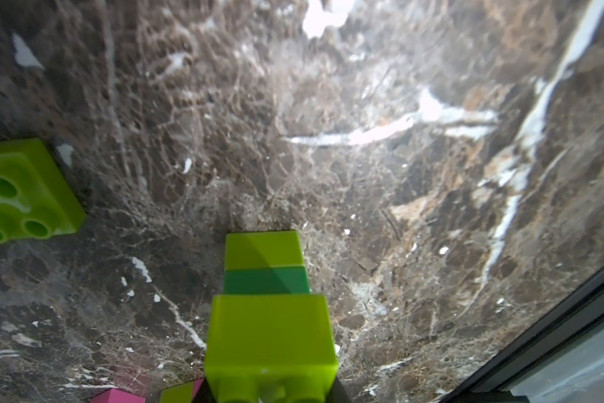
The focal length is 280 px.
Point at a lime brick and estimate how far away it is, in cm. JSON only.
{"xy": [269, 249], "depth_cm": 11.2}
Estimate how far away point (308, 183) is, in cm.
10.7
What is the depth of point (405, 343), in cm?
19.7
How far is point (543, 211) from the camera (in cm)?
12.3
